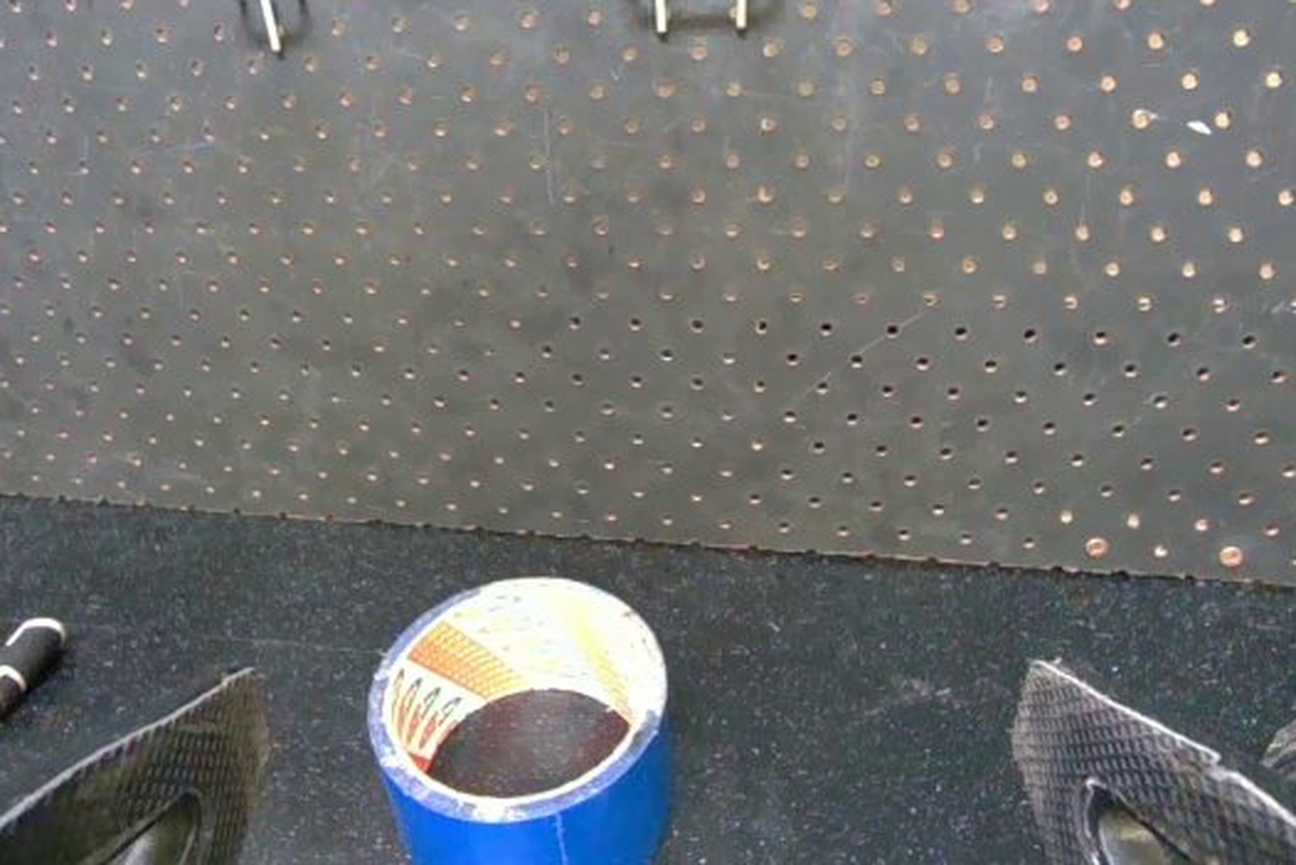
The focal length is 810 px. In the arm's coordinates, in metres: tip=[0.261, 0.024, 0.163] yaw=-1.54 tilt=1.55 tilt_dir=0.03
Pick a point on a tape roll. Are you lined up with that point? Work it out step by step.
Tape roll: at (526, 639)
Where the gripper would land if lowered vertically: below the picture
Offset right in the picture ≈ -0.049 m
Offset up in the picture ≈ 0.135 m
Picture right, in the arm's axes = (cos(yaw), sin(yaw)) = (cos(-1.54), sin(-1.54)) = (0.031, -1.000)
Picture up, in the arm's axes = (-sin(yaw), cos(yaw)) = (1.000, 0.031)
Move = offset right × picture right + offset up × picture up = -0.049 × (0.031, -1.000) + 0.135 × (1.000, 0.031) = (0.133, 0.053) m
Target = tip + move = (0.261, 0.024) + (0.133, 0.053) = (0.394, 0.077) m
Length of the move = √(0.133² + 0.053²) = 0.143 m
Lined up (within 0.02 m)? 0.143 ≥ 0.02, so no
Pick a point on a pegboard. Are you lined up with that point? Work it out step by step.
Pegboard: at (930, 272)
Where the gripper would land if lowered vertically: below the picture
Offset right in the picture ≈ 0.101 m
Offset up in the picture ≈ 0.221 m
Picture right, in the arm's axes = (cos(yaw), sin(yaw)) = (cos(-1.54), sin(-1.54)) = (0.031, -1.000)
Picture up, in the arm's axes = (-sin(yaw), cos(yaw)) = (1.000, 0.031)
Move = offset right × picture right + offset up × picture up = 0.101 × (0.031, -1.000) + 0.221 × (1.000, 0.031) = (0.224, -0.094) m
Target = tip + move = (0.261, 0.024) + (0.224, -0.094) = (0.485, -0.070) m
Length of the move = √(0.224² + (-0.094)²) = 0.243 m
Lined up (within 0.02 m)? 0.243 ≥ 0.02, so no
